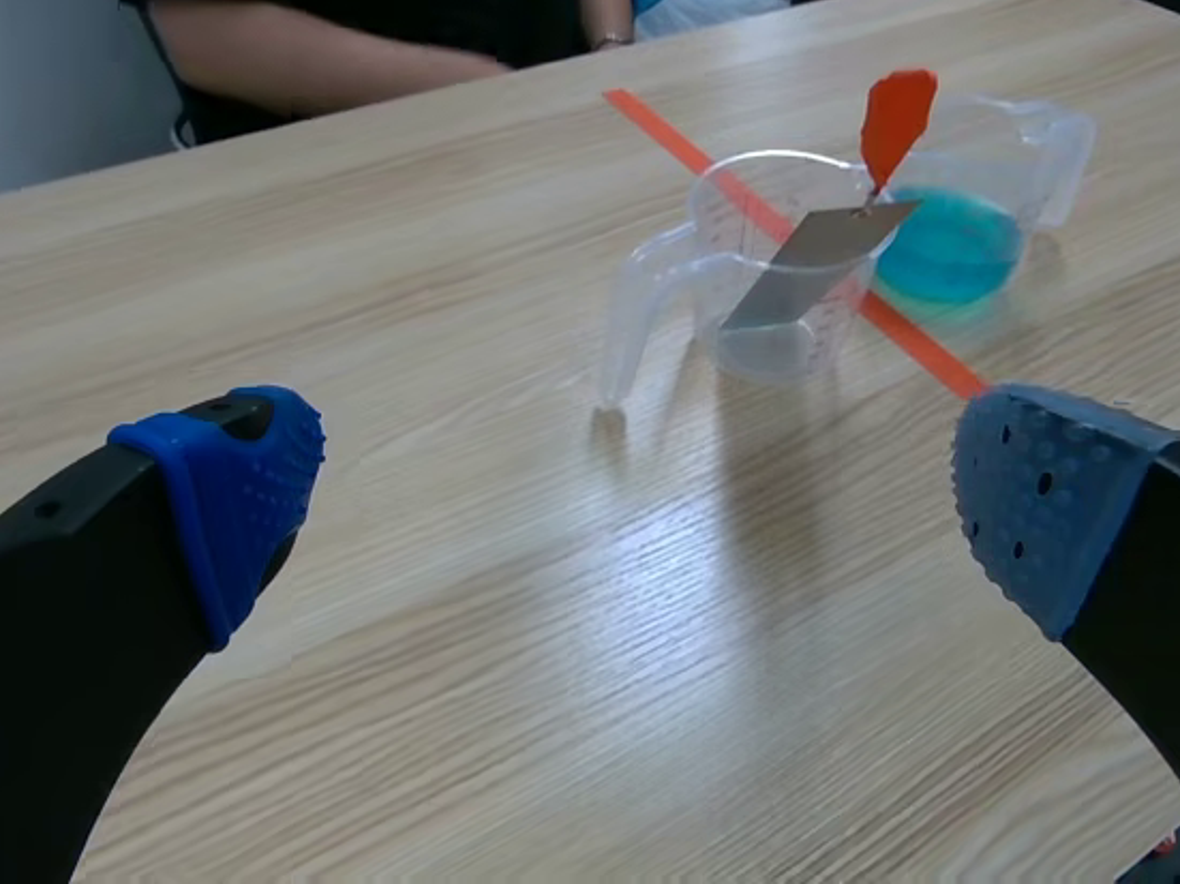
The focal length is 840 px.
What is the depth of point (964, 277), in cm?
44.9
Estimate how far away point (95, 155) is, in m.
0.825
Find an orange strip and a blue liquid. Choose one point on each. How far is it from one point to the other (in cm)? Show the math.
Orange strip: at (930, 354), depth ≈ 44.3 cm
Blue liquid: at (954, 253), depth ≈ 44.3 cm
Offset in the image plane ≈ 5.5 cm
Depth offset = 44.3 - 44.3 = 0.0 cm
Distance = √(offset in the image plane² + depth offset²) = √(5.5² + 0.0²) = 5.5 cm
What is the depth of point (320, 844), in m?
0.276
